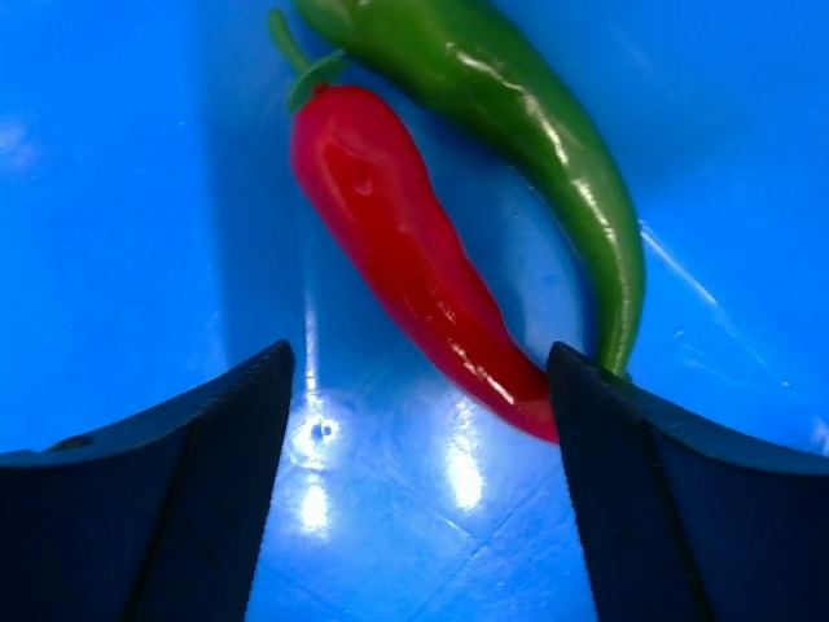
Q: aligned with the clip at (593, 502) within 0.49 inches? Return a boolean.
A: no clip visible
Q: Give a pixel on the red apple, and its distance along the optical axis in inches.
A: not visible
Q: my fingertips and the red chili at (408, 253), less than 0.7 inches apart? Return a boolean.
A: false
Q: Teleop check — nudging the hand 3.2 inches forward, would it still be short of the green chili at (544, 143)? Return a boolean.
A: false
